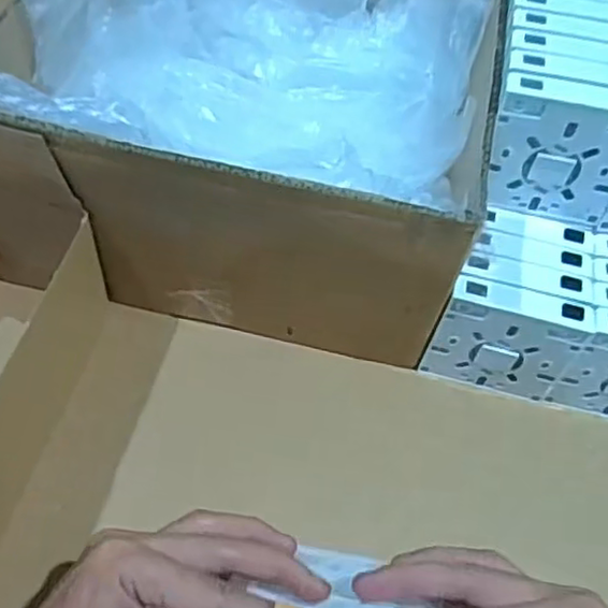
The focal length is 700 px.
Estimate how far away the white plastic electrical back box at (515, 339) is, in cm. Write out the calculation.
Opposite edges: (435, 330), (580, 378)
Real size ~ 9.9 cm
Apparent size = sqrt((580 - 435)**2 + (378 - 330)**2) = 153 px
Depth = focal length * real size / apparent size = 700 * 9.9 / 153 = 45.3 cm
